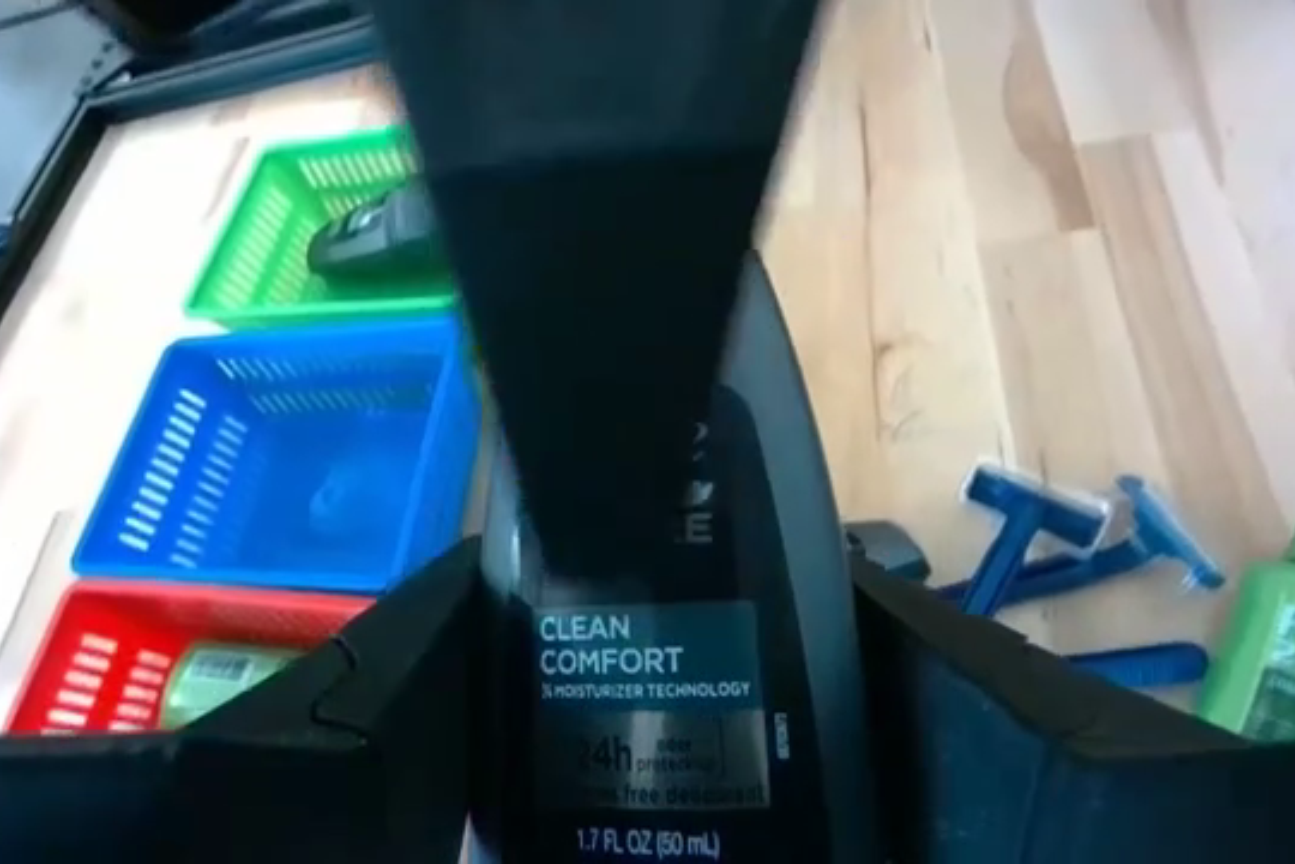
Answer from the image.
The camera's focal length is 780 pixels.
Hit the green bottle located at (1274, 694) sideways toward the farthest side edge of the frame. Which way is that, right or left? Left.
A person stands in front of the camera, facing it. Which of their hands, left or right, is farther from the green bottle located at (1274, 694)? Right.
